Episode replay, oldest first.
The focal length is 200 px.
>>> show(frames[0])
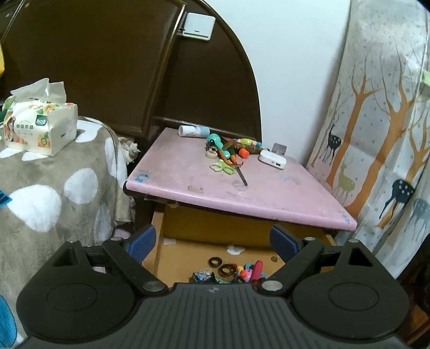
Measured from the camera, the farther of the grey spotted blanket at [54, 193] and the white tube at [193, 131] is the white tube.
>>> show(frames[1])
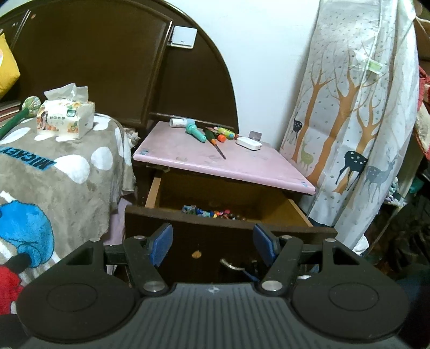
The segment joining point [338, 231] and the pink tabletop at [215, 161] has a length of 40.0 cm.
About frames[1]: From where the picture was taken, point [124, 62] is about 51.1 cm away.
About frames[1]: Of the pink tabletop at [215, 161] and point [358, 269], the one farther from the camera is the pink tabletop at [215, 161].
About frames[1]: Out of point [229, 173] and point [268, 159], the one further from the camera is point [268, 159].
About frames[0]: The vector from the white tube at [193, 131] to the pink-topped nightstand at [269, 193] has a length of 30.2 cm.
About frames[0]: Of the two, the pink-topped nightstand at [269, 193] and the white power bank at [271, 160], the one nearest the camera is the pink-topped nightstand.
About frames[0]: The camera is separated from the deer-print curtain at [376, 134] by 34.1 cm.
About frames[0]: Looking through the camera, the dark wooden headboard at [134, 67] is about 40.6 cm away.
